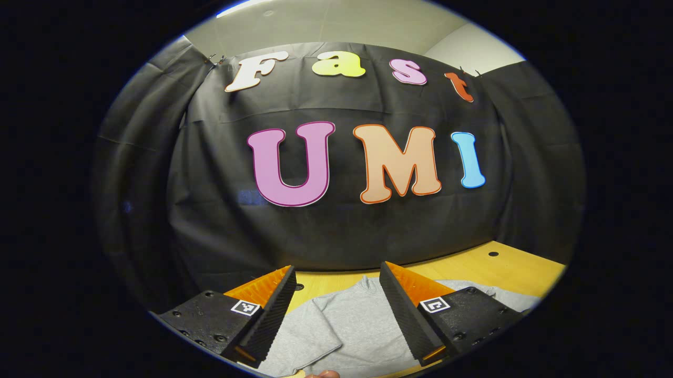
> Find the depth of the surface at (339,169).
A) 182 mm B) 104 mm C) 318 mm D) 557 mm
D) 557 mm
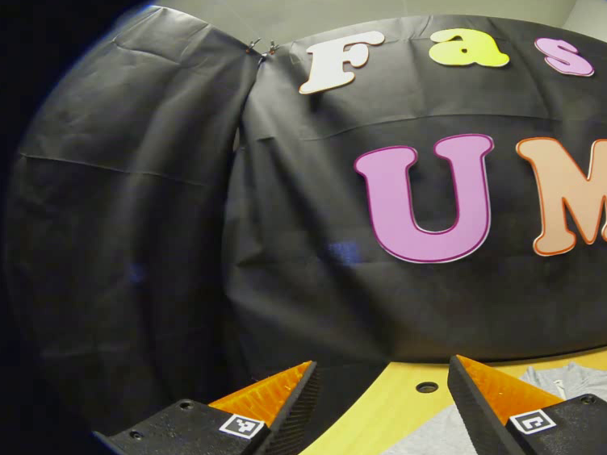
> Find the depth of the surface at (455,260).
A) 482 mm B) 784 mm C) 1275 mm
A) 482 mm
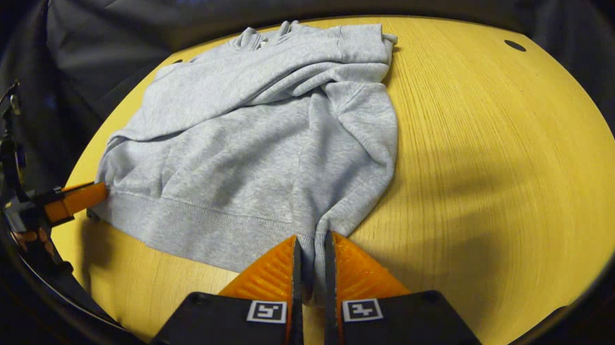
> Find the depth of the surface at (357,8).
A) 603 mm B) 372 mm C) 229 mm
B) 372 mm
